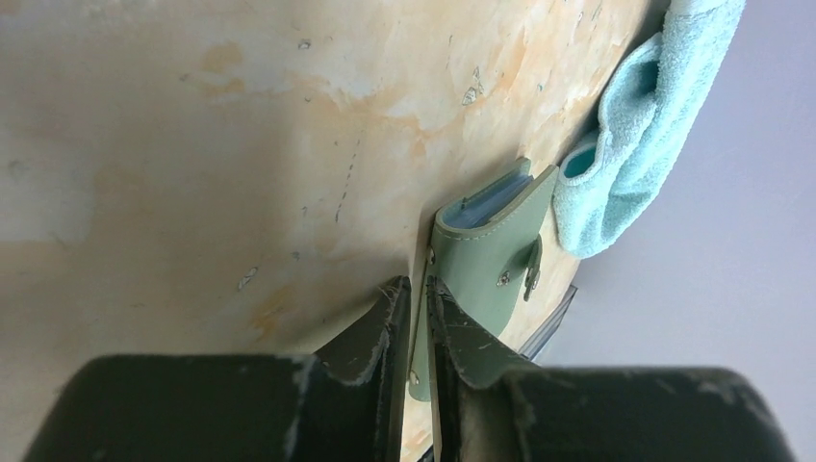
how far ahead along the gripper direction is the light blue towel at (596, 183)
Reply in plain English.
The forward distance from the fingertips along the approach axis to the light blue towel is 9.9 centimeters.
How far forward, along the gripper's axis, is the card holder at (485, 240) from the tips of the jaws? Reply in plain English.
The axial distance from the jaws to the card holder is 1.1 centimeters.
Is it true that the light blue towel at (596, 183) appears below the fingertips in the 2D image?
No.
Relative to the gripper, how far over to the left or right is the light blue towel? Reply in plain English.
Centering the tool tip on the light blue towel calls for a sideways translation of 10.7 centimeters to the right.
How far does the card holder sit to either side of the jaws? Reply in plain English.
The arm's lateral step to align the jaws with the card holder is 2.5 centimeters to the right.
